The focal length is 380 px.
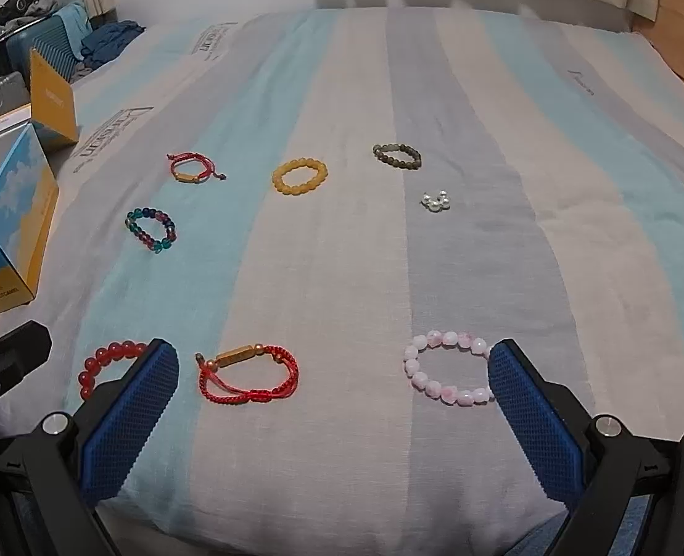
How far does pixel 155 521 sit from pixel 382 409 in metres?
0.201

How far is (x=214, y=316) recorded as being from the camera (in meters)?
0.302

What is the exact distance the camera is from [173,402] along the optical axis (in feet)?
0.830

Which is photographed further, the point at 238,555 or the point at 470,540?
the point at 238,555

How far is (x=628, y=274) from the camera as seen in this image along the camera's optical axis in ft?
1.002

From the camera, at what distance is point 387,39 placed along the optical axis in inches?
32.64

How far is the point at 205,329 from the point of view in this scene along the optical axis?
0.294 m

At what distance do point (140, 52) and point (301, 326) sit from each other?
1.165 m

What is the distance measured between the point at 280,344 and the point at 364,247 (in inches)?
4.75

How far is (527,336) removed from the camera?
0.911ft

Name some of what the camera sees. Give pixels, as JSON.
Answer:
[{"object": "pink bead bracelet", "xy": [448, 368]}]

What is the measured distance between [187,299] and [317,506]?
0.202 m

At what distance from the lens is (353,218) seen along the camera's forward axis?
1.225 ft

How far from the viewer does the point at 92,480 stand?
0.184 ft

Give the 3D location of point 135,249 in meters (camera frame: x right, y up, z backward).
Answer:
(-0.216, 0.025, -0.355)

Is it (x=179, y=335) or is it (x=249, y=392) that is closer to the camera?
(x=249, y=392)

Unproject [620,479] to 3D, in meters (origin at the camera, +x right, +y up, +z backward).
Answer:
(0.052, -0.040, -0.049)

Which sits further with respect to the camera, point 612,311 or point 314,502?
point 612,311
